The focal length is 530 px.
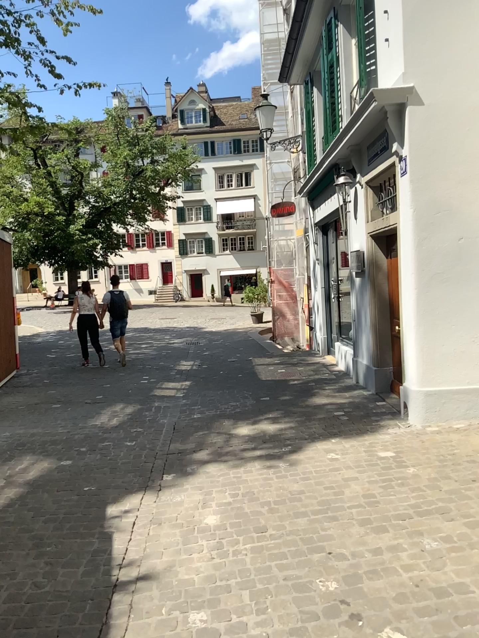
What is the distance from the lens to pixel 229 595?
2.42 metres

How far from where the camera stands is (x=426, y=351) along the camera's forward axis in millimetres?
4828

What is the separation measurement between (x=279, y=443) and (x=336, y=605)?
2.31 metres

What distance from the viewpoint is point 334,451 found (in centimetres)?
422

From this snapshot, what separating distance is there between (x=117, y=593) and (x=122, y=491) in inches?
50.9

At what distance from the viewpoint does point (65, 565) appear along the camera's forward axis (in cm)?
281

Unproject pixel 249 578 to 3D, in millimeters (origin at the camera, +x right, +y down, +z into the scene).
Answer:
(43, 1261, 2537)

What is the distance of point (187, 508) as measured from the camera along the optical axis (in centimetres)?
342

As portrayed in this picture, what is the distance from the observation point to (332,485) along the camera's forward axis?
3.52 m

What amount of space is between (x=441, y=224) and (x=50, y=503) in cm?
396

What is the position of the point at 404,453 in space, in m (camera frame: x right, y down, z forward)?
(1.25, 1.04, 4.01)

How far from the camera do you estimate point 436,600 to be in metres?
2.23

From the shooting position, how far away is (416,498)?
3.19m

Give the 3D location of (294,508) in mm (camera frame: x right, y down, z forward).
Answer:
(332, 1180, 3240)

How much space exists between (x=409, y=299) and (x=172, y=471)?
8.63 feet

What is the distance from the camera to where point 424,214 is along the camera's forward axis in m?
4.80
